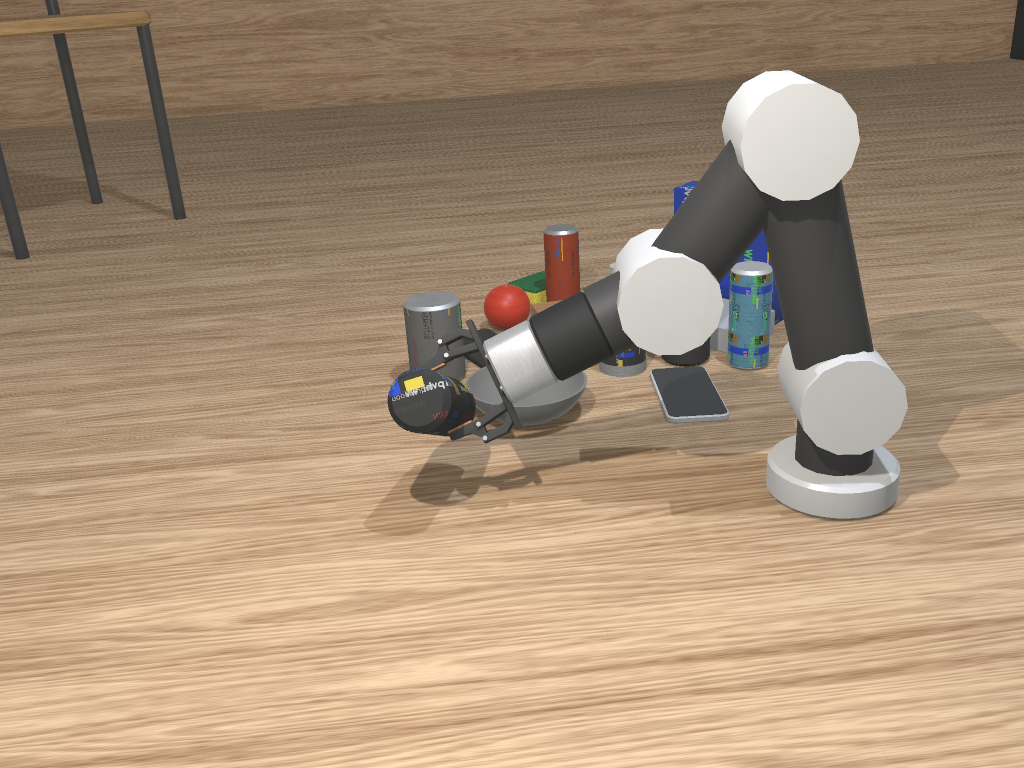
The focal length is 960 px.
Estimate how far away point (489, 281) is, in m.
1.679
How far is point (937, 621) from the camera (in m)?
0.767
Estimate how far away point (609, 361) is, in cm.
125.5
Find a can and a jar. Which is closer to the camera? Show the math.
Can: at (561, 261), depth ≈ 145.0 cm
Jar: at (430, 402), depth ≈ 88.2 cm
Comparison: 88.2 < 145.0
Answer: jar
